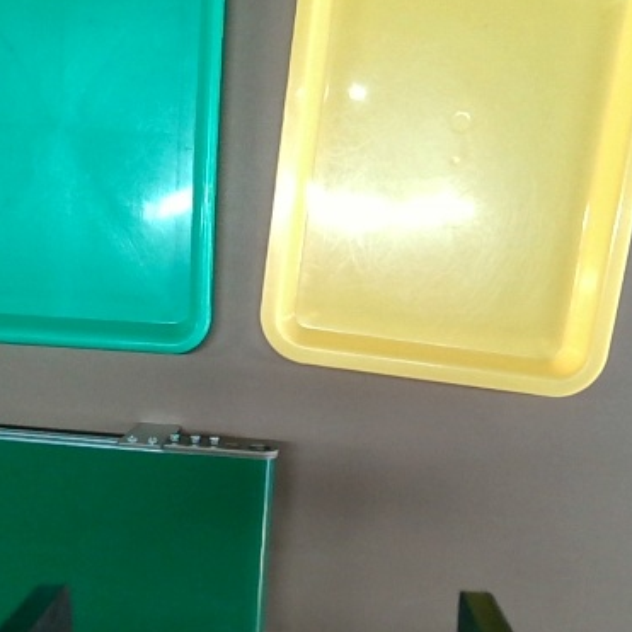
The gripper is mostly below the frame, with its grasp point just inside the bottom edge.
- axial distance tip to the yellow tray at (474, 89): 14.2 in.
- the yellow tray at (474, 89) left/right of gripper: Right.
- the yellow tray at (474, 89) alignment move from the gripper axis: Right 5.3 in, up 9.0 in.
